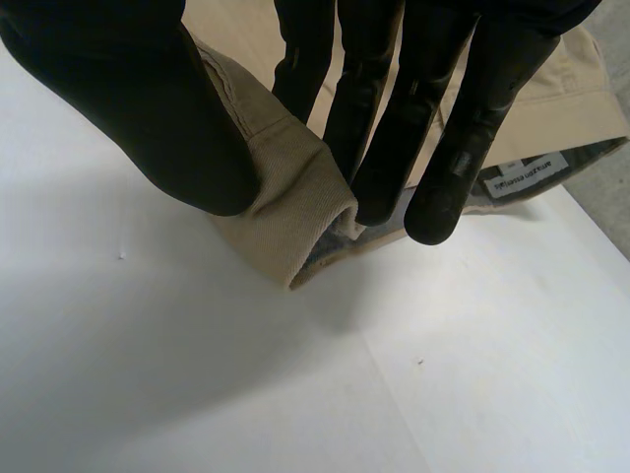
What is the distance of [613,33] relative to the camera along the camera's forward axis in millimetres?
515
